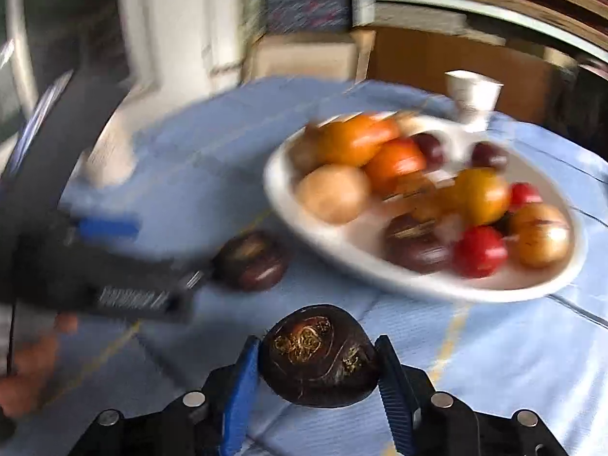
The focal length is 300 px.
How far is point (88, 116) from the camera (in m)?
0.080
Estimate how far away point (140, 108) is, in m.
1.016
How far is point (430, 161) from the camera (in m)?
0.241
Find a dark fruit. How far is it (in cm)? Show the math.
Pixel: (317, 363)
Opposite edges: (273, 392), (364, 331)
Size in the image = sqrt((364 - 273)^2 + (392 - 331)^2) = 110 px
Real size ≈ 4.2 cm
Distance = focal length * real size / size in the image = 300 * 4.2 / 110 = 11.5 cm
